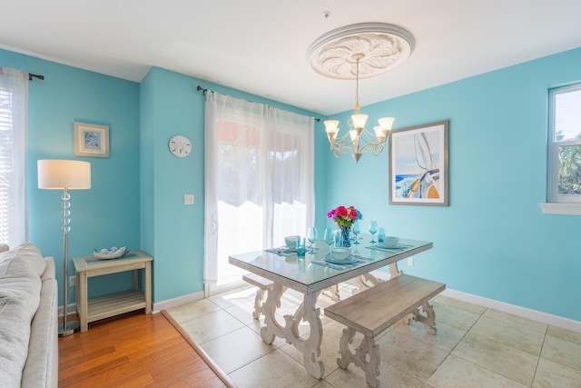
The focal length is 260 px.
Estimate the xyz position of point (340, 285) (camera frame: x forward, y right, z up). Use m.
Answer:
(3.41, 0.66, -1.19)

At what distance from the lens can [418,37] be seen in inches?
84.0

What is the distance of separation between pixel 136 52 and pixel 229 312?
8.70 ft

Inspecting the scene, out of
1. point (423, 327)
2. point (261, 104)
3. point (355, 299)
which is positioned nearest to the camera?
point (355, 299)

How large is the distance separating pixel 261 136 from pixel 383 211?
6.47 ft

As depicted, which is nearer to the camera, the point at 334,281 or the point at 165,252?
the point at 334,281

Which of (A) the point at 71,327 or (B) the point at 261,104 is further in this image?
(B) the point at 261,104

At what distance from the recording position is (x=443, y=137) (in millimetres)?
3102

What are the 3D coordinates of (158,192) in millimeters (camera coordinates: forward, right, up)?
(2705, -1362, 19)

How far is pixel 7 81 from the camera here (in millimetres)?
2318

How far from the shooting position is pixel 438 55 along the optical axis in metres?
2.44

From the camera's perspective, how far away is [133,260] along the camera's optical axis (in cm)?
258

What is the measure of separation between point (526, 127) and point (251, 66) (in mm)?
2779

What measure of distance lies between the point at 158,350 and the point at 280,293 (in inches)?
41.7

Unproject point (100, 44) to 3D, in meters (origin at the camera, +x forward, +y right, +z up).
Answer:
(2.27, -1.64, 1.29)

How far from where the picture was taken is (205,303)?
115 inches

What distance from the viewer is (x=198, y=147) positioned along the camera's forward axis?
298 cm

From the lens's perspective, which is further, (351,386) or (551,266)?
(551,266)

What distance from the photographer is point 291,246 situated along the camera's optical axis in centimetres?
229

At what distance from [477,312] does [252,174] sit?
290 cm

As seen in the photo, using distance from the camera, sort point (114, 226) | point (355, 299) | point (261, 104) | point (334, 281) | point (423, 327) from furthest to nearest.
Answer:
point (261, 104), point (114, 226), point (423, 327), point (355, 299), point (334, 281)

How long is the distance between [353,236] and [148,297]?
7.10 feet

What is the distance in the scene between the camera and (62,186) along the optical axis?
7.04 ft
